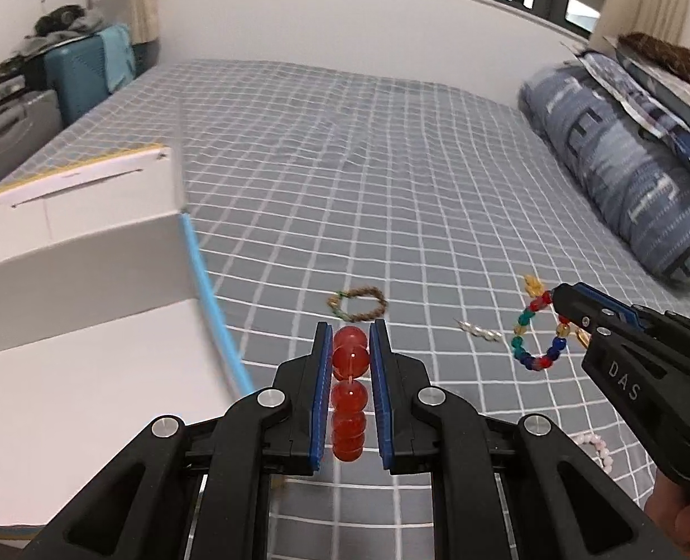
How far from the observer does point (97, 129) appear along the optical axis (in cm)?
66.4

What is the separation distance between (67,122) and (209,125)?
0.526 m

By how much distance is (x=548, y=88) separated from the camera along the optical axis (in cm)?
84.8

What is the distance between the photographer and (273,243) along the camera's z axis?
0.455 metres

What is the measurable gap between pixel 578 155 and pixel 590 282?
0.482 m

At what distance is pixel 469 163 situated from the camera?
2.512ft

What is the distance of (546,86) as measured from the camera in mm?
855

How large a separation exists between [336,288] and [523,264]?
0.314 meters

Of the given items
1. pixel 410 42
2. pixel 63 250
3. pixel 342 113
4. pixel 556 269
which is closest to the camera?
pixel 63 250

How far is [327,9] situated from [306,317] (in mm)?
1070

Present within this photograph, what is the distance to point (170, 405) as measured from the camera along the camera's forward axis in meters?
0.273

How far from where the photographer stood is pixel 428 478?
0.851 feet

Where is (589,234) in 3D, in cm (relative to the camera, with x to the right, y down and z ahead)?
(54.5, -9.0, 61.9)

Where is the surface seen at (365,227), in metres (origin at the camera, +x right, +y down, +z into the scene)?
(0.032, -0.080, 0.515)

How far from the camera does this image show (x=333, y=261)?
44.8 centimetres

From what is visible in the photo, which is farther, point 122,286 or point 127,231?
point 122,286

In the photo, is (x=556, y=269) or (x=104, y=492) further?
(x=556, y=269)

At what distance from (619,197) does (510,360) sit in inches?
22.59

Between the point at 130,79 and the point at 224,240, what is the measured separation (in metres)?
1.014

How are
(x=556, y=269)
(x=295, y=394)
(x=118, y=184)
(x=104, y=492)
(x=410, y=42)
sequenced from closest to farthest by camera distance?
(x=104, y=492), (x=295, y=394), (x=118, y=184), (x=556, y=269), (x=410, y=42)

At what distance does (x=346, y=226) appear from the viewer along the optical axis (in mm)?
512

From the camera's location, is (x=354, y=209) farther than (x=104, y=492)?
Yes

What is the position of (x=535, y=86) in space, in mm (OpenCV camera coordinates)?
(662, -656, 911)
